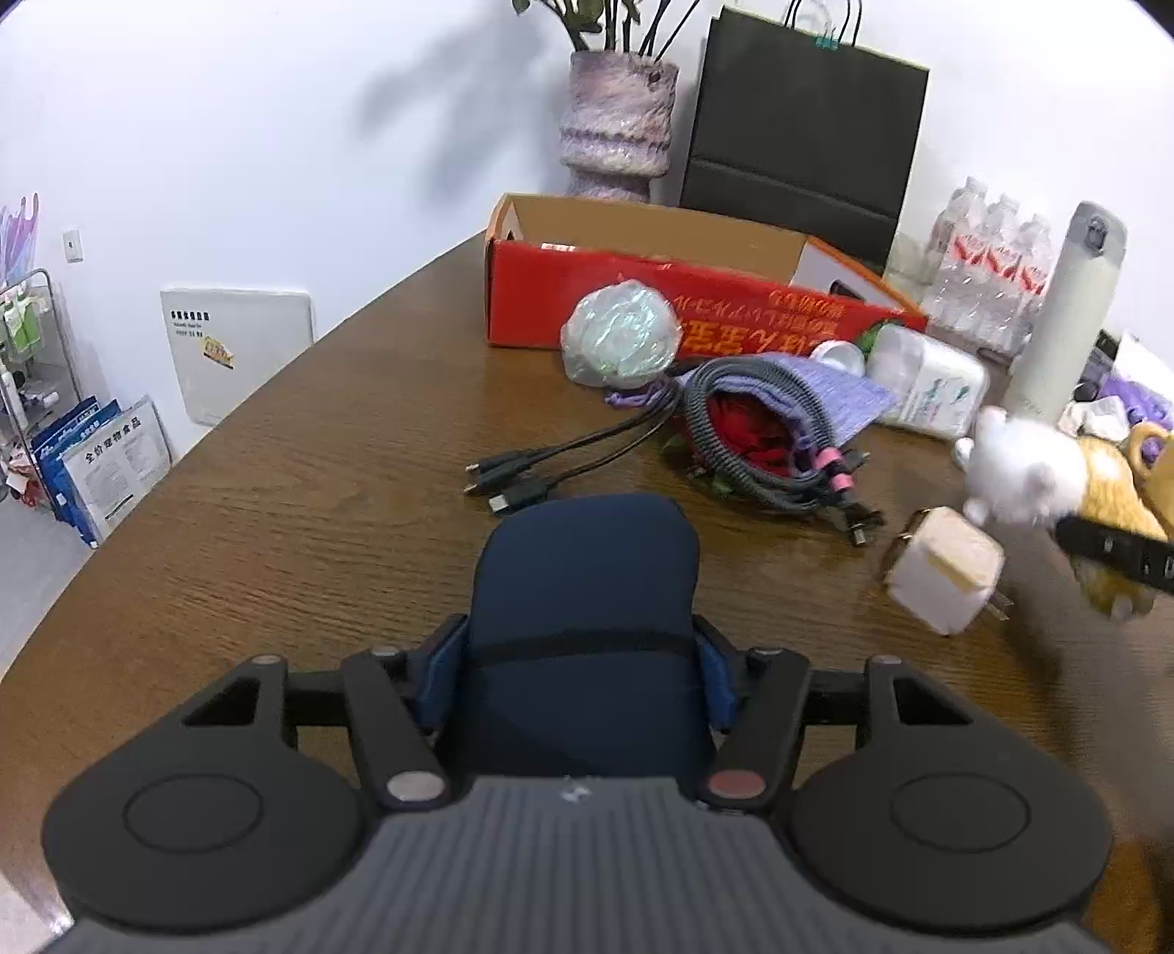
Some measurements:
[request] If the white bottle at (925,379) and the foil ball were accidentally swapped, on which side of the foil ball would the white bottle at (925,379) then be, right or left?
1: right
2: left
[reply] 2
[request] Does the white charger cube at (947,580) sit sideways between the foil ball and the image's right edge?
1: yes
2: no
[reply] 1
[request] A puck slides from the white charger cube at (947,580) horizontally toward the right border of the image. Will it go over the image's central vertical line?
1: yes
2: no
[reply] 2
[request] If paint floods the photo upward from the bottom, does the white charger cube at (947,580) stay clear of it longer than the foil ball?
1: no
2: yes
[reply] 1
